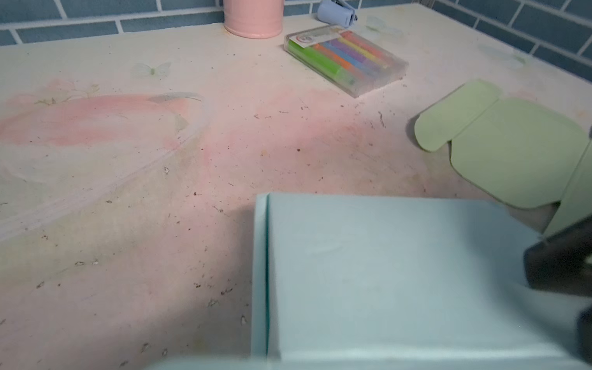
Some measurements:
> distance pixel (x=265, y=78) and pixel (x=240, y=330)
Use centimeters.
About 28.6 centimeters apart.
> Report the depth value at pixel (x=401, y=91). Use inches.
That's 14.2 inches.
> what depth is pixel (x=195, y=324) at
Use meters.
Pixel (x=195, y=324) sits about 0.141 meters away.
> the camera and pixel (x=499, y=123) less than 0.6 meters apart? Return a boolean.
true
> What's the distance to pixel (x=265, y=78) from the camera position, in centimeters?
It's about 34.4 centimeters away.
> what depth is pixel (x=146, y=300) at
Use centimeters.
14.6 centimeters.
